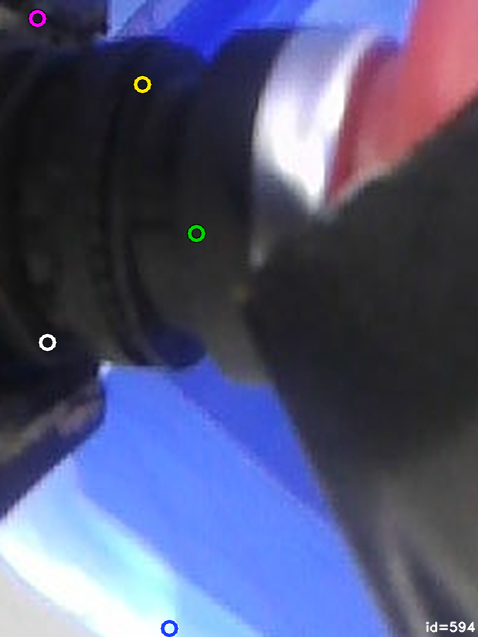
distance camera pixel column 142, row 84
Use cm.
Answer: The distance between the lens and pixel column 142, row 84 is 9.6 centimeters.
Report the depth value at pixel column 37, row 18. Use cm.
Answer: Relative to the camera, pixel column 37, row 18 sits at a depth of 9.7 centimeters.
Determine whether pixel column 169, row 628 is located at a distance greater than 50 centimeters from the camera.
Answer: No.
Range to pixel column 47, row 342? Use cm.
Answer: Seen from the camera, pixel column 47, row 342 lies at a depth of 10.4 centimeters.
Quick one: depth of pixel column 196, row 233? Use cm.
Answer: The camera is separated from pixel column 196, row 233 by 9.2 centimeters.
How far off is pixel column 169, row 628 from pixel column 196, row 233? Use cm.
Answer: Straight-line distance, pixel column 196, row 233 to pixel column 169, row 628: 13.3 centimeters.
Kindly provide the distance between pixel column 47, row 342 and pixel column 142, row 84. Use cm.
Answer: The distance of pixel column 47, row 342 from pixel column 142, row 84 is about 2.4 centimeters.
